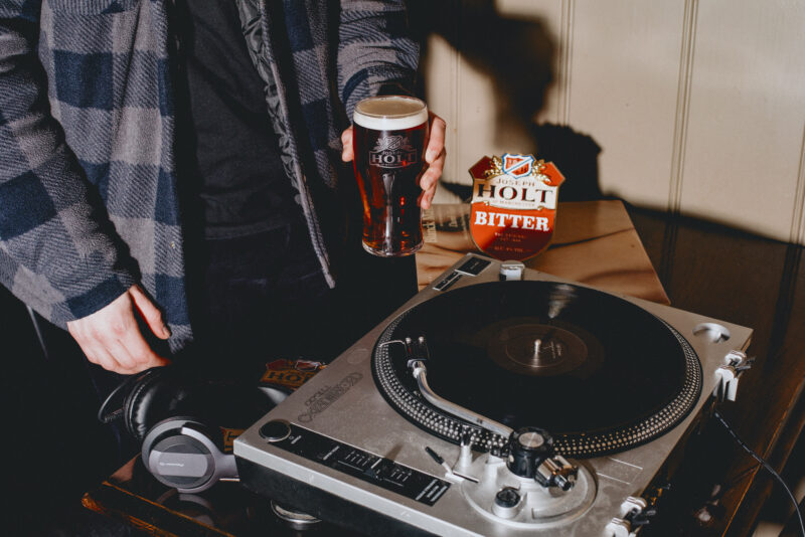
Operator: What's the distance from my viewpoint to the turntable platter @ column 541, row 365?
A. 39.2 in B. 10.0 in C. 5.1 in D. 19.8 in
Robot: A
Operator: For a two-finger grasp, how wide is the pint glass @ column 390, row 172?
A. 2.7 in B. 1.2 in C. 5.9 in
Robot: A
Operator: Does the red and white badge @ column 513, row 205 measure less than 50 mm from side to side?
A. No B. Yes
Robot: A
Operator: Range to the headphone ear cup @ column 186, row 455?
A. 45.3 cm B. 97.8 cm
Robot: B
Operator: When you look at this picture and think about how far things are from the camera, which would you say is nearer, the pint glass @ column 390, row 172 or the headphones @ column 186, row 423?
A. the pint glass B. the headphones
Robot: B
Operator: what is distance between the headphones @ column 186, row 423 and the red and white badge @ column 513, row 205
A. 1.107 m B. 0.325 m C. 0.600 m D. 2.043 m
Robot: C
